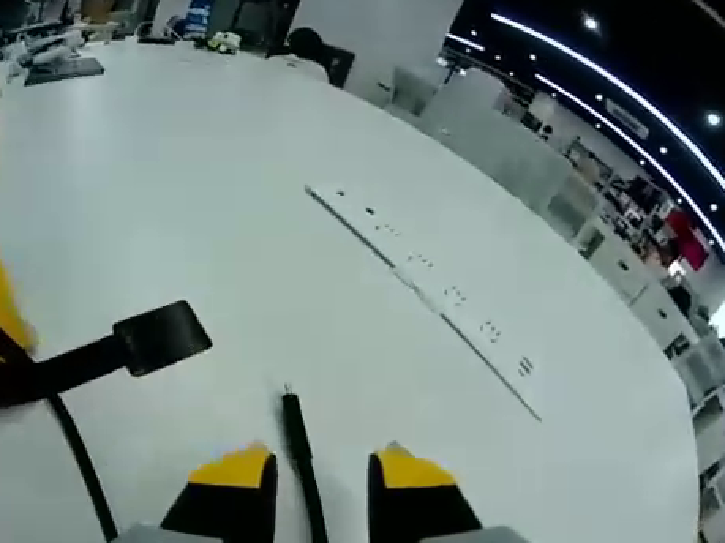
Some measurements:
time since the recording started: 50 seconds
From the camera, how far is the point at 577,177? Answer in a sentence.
The depth is 159.4 centimeters.
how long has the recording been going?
it's been going for 50 seconds.
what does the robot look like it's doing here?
reaching for a black cable
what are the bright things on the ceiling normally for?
lighting up the room
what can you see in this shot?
there's a white table with black cables, a long thin strip, small dark marks, yellow and black gripper fingers, and some cabinets and ceiling lights in the background.
